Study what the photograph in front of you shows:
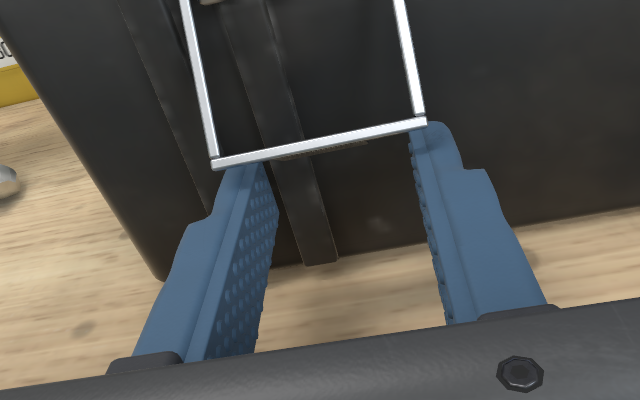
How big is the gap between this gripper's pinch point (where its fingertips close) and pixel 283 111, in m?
0.02

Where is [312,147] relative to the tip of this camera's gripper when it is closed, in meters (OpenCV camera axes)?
(-0.008, -0.005, -0.024)

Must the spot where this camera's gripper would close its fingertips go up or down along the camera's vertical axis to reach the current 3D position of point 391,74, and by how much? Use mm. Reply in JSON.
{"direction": "up", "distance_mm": 27}

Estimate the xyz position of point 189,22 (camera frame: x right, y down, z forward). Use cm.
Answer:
(-3.2, -4.4, 13.2)

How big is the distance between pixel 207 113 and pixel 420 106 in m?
0.05

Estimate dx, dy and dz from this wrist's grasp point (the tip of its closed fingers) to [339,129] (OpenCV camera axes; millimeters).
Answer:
(0, -13, 6)

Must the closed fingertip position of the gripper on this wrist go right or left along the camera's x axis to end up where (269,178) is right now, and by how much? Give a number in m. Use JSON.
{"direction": "left", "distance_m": 0.022}

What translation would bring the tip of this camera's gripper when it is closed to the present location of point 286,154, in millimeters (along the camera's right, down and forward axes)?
(-14, -3, -23)

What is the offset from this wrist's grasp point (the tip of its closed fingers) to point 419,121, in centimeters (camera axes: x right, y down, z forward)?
(1.7, -1.0, -2.8)

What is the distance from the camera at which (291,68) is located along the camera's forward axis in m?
0.15

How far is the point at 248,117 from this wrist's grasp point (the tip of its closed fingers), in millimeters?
32

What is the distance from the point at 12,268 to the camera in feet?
0.80

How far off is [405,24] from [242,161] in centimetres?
5.0

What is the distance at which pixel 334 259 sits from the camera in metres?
0.18

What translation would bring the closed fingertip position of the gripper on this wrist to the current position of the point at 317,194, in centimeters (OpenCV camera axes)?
(-0.7, 0.6, 1.3)

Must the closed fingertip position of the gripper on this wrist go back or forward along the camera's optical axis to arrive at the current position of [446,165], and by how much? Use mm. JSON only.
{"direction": "back", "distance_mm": 31}

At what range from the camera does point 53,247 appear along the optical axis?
25.0cm

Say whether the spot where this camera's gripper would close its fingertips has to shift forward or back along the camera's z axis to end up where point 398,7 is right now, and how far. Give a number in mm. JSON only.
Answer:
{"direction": "back", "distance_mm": 29}

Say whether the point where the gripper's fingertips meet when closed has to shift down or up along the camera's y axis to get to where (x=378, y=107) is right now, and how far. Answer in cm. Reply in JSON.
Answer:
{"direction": "up", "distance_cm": 1.9}
